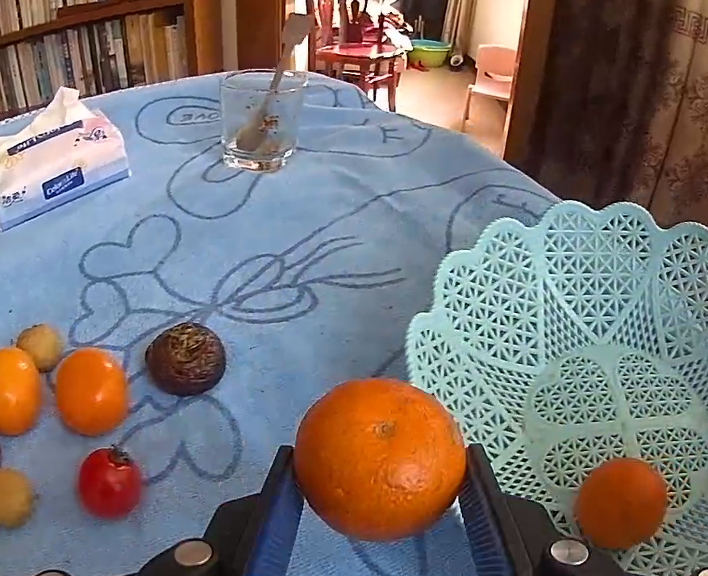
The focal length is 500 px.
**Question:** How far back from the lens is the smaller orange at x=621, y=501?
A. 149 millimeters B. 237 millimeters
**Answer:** A

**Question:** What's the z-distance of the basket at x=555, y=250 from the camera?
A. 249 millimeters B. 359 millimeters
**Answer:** A

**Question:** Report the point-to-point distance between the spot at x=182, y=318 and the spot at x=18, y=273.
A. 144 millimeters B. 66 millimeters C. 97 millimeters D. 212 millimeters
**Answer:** A

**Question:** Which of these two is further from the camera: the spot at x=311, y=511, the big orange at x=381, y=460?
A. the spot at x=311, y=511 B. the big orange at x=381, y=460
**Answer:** A

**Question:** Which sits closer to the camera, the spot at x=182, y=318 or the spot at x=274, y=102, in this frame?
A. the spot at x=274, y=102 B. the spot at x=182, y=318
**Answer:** B

